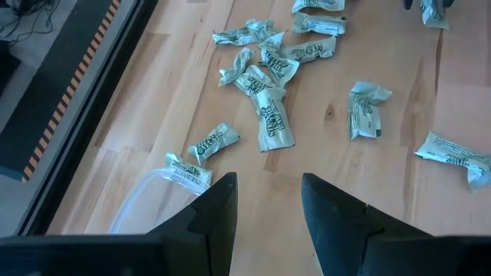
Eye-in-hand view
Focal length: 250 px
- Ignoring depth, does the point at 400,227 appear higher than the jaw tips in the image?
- No.
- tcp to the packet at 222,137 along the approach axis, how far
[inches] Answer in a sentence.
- In the pointing direction, the distance still to close between the jaws and the packet at 222,137 is 5.3 in.
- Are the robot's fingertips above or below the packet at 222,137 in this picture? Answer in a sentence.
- The robot's fingertips appear below the packet at 222,137 in the picture.
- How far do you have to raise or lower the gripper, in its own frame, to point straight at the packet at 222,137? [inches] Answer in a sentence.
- The TCP, moving up or down in the end effector's frame to center on the packet at 222,137, needs to go 1.0 in down.
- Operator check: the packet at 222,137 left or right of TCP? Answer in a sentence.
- For alignment with the packet at 222,137, the direction of travel is left.
